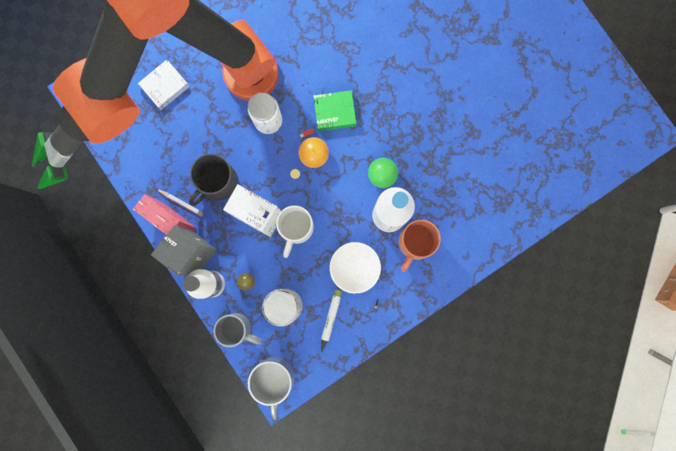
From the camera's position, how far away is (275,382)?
1604 millimetres

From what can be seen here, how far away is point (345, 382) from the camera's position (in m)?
2.220

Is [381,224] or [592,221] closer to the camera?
[381,224]

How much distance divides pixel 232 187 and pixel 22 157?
40.86 inches

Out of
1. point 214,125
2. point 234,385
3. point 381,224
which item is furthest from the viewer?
point 234,385

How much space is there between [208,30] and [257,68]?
0.896 ft

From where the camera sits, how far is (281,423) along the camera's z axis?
2.210m

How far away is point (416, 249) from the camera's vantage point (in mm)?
1628

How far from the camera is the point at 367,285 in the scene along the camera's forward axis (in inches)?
63.36

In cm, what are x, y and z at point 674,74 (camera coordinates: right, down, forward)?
(106.7, -47.8, 229.8)

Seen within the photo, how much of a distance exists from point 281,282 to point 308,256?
3.29 inches

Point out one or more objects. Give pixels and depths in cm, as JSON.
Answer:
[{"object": "jar", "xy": [265, 113], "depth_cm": 151.9}]

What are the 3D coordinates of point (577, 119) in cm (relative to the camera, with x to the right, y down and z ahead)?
(54.7, -24.2, 165.6)

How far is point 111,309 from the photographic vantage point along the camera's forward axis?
222.7cm

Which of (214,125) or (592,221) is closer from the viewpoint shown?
(214,125)

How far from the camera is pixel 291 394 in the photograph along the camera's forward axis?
160.5 cm

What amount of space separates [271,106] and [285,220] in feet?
0.869

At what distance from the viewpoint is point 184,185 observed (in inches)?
64.74
